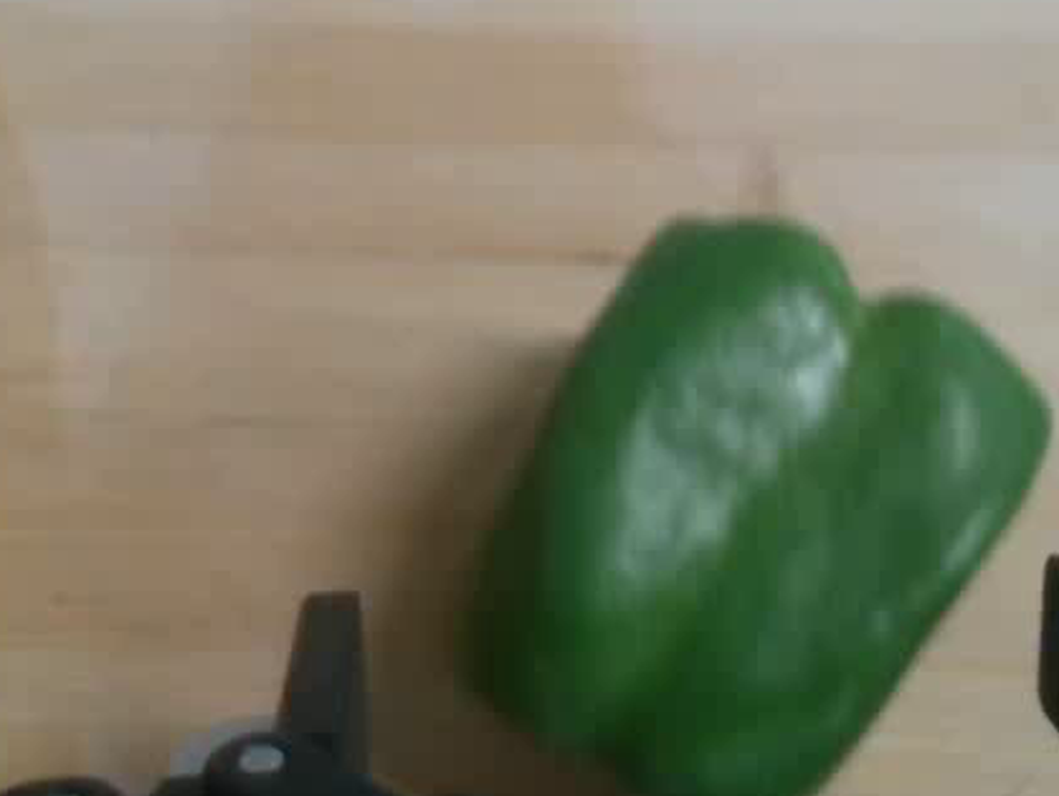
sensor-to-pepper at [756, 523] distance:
21.0 cm
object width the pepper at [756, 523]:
6.1 cm
